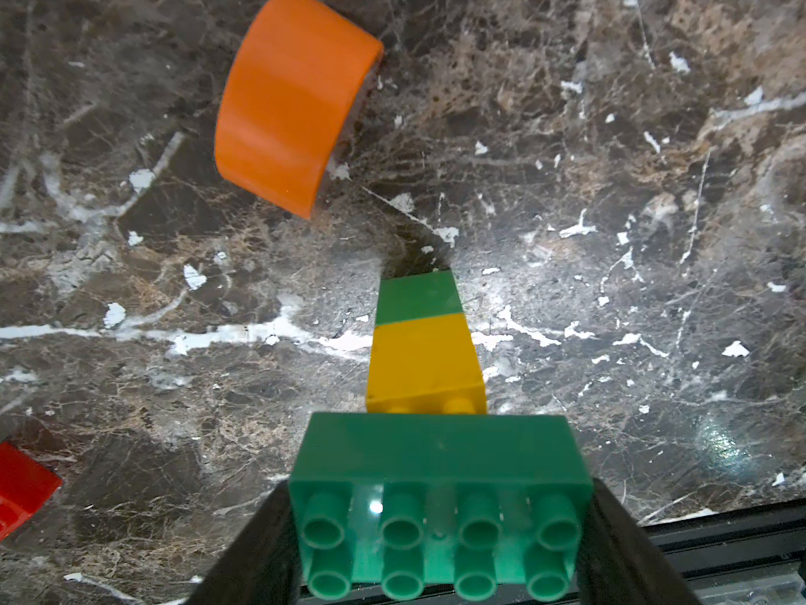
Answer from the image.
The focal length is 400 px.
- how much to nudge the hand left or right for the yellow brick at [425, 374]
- 3mm to the left.
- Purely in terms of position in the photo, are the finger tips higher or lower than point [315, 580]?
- Higher.
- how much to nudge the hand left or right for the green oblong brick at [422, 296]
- 5mm to the left.
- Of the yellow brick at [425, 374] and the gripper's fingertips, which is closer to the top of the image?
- The yellow brick at [425, 374].
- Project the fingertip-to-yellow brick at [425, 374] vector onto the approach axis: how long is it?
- 25mm.
